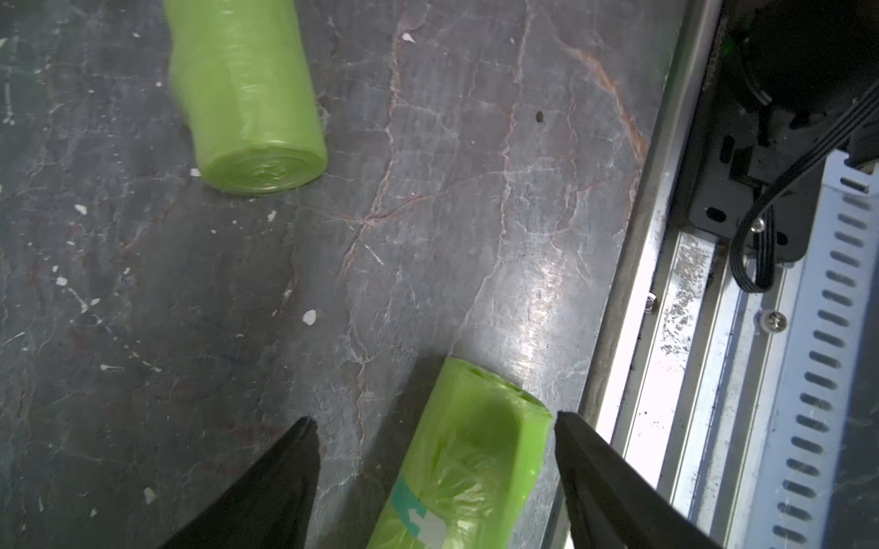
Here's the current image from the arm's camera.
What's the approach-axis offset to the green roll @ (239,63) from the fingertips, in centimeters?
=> 8.2 cm
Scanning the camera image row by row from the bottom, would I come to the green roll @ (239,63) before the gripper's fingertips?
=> no
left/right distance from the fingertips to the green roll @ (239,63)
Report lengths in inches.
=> left 3.2 in
